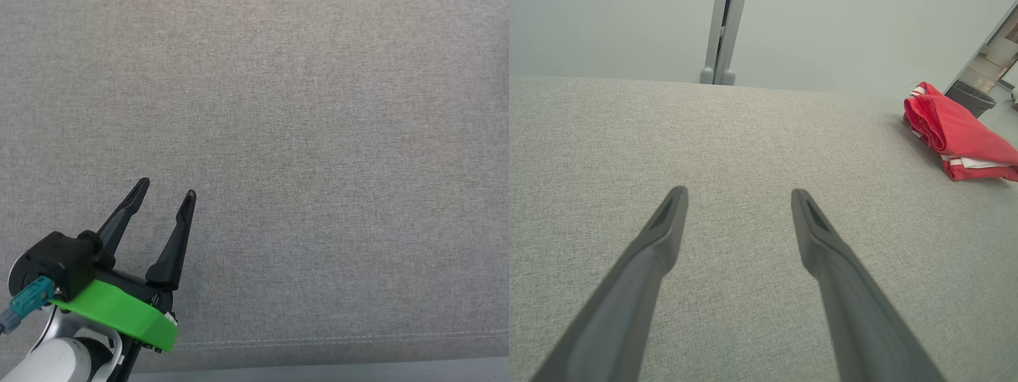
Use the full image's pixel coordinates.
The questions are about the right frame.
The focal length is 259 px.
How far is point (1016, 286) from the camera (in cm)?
28.9
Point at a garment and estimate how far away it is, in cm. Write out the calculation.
Pixel: (962, 135)
Edge pixels: (904, 100), (1001, 178)
Size in pixels = sqrt((1001 - 904)**2 + (178 - 100)**2) = 124 px
Physical size ~ 20.0 cm
Depth = focal length * physical size / size in pixels = 259 * 20.0 / 124 = 41.8 cm
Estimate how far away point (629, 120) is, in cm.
30.3
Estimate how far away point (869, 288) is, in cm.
6.4
